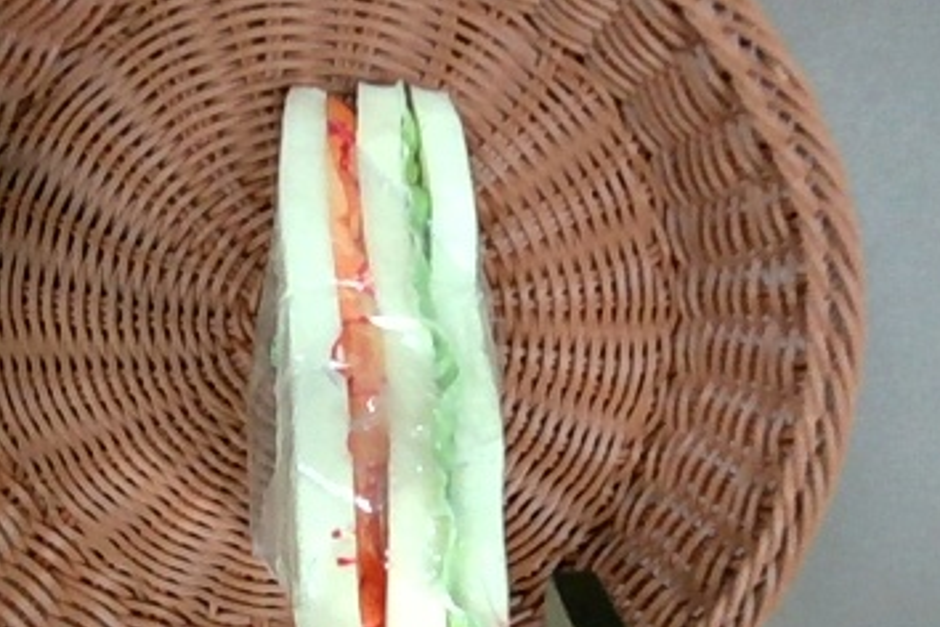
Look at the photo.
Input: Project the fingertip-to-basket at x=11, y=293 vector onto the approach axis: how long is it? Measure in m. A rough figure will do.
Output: 0.16
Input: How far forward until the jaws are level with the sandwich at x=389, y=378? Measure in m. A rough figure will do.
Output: 0.07
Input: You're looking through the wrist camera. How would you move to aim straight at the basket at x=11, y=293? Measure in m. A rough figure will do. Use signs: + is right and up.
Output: [-0.10, 0.01]
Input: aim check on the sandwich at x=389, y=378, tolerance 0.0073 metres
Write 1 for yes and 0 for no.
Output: 0
